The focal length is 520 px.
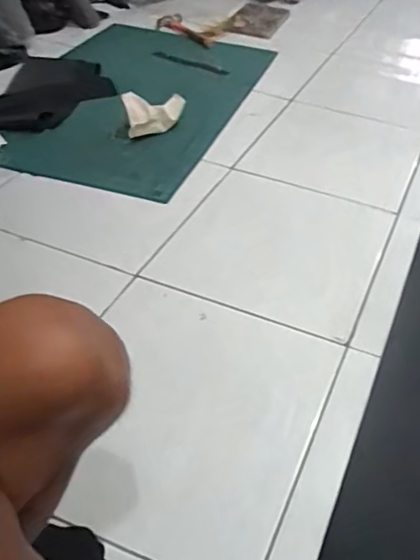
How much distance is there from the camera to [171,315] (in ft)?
2.970

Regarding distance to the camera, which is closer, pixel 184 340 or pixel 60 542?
pixel 60 542

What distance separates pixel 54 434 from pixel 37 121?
3.673 feet

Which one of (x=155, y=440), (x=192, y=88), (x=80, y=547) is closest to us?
(x=80, y=547)

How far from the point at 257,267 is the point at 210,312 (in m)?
0.143

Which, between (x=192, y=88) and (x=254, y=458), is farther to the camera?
(x=192, y=88)

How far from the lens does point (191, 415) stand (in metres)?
0.751

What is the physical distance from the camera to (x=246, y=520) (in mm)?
645

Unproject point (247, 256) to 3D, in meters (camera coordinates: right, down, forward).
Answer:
(0.077, -0.046, 1.001)

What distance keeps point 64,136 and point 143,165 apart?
214 millimetres

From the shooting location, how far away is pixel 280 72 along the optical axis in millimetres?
1612

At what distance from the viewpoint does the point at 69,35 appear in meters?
1.811

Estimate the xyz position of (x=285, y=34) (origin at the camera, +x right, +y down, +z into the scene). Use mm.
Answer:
(281, -889, 1841)

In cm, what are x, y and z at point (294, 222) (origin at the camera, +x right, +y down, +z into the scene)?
(17.9, -12.1, 106.1)

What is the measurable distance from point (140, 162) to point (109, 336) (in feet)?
2.923

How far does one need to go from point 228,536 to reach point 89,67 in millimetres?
1347

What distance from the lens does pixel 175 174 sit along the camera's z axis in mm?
1175

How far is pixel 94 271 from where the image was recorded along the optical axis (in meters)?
0.986

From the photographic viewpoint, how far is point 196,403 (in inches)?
30.15

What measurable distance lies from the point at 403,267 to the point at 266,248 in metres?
0.270

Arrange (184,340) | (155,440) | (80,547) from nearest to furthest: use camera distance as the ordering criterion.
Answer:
1. (80,547)
2. (155,440)
3. (184,340)

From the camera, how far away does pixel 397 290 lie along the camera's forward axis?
2.996ft
